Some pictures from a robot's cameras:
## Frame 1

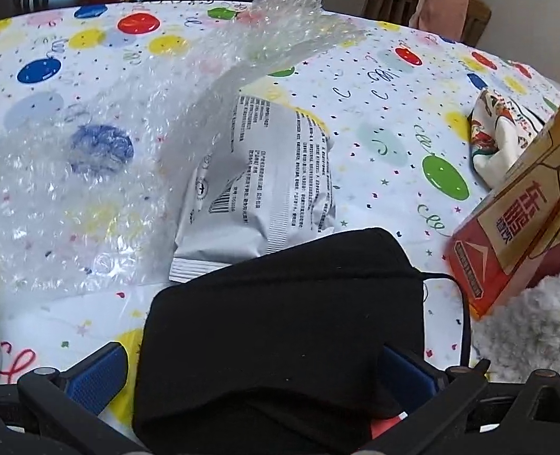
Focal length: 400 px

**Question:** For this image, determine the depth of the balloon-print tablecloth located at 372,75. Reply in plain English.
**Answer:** From the viewpoint of this photo, the balloon-print tablecloth located at 372,75 is 0.357 m away.

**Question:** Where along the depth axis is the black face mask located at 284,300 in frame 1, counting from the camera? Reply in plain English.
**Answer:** The black face mask located at 284,300 in frame 1 is at a depth of 0.151 m.

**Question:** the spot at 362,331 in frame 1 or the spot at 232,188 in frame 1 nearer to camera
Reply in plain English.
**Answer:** Of the two, the spot at 362,331 in frame 1 and the spot at 232,188 in frame 1, the one nearest the camera is the spot at 362,331 in frame 1.

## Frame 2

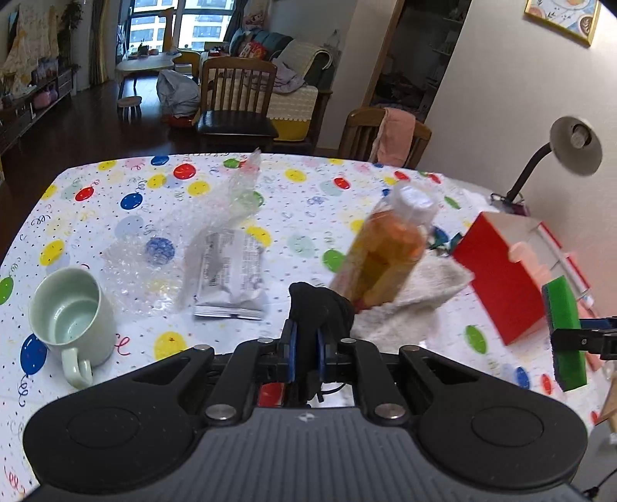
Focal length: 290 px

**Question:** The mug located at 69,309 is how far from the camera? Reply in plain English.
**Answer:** The camera sees the mug located at 69,309 at a depth of 0.225 m.

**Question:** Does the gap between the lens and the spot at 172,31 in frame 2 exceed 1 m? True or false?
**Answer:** true

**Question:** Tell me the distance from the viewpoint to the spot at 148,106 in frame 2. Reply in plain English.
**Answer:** Relative to the camera, the spot at 148,106 in frame 2 sits at a depth of 2.422 m.

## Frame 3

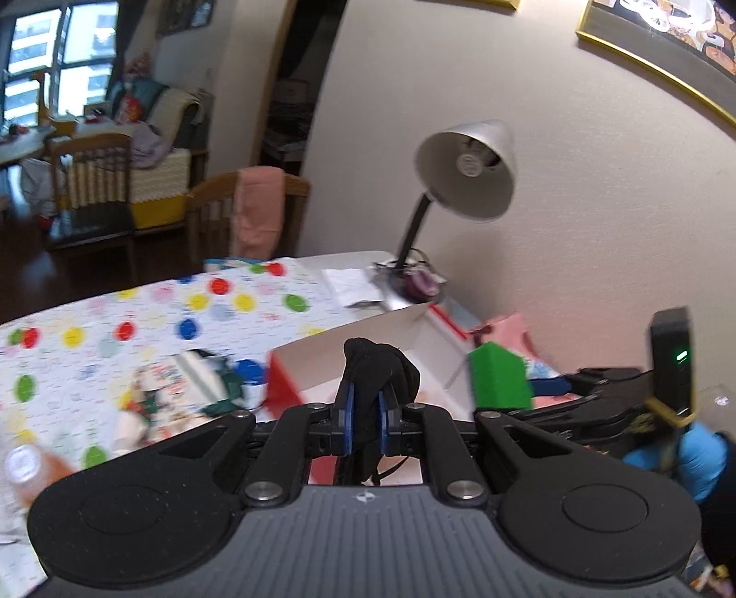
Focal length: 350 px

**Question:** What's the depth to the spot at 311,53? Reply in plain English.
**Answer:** The distance from the camera to the spot at 311,53 is 3.106 m.

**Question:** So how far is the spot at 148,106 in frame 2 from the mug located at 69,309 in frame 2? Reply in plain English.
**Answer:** The real-world distance between the spot at 148,106 in frame 2 and the mug located at 69,309 in frame 2 is approximately 3.091 m.

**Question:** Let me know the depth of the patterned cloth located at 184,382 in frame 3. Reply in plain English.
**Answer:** Seen from the camera, the patterned cloth located at 184,382 in frame 3 lies at a depth of 0.382 m.

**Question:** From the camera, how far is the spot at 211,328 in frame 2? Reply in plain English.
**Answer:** The picture puts the spot at 211,328 in frame 2 at a depth of 0.292 m.

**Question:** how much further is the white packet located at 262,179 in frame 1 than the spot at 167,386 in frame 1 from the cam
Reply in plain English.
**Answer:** Relative to the camera, the white packet located at 262,179 in frame 1 is deeper than the spot at 167,386 in frame 1 by 0.055 m.

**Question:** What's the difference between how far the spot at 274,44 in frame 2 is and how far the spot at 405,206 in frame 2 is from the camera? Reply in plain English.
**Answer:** The spot at 274,44 in frame 2 is more remote from the camera than the spot at 405,206 in frame 2 by 2.067 m.

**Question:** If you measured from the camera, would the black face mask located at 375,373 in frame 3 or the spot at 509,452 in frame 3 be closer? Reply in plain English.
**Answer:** Between the black face mask located at 375,373 in frame 3 and the spot at 509,452 in frame 3, the one closer to the camera is the spot at 509,452 in frame 3.

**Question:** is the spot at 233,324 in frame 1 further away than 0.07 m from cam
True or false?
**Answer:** true

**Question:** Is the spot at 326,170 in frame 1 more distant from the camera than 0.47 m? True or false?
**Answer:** false

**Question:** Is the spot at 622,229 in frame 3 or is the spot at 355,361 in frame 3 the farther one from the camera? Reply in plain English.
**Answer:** Of the spot at 622,229 in frame 3 and the spot at 355,361 in frame 3, the one sitting further away is the spot at 622,229 in frame 3.

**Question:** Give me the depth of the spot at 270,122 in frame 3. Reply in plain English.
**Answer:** The z-distance from the camera to the spot at 270,122 in frame 3 is 3.130 m.

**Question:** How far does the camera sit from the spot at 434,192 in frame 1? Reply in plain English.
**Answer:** Measured from the camera, the spot at 434,192 in frame 1 is 0.263 m away.

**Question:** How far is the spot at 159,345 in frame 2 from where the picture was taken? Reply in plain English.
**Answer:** The scene depth at the spot at 159,345 in frame 2 is 0.261 m.

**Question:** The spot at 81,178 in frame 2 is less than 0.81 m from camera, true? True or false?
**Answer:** true

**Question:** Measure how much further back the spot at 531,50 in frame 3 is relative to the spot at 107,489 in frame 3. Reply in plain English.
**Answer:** The range offset of the spot at 531,50 in frame 3 beyond the spot at 107,489 in frame 3 is 0.446 m.

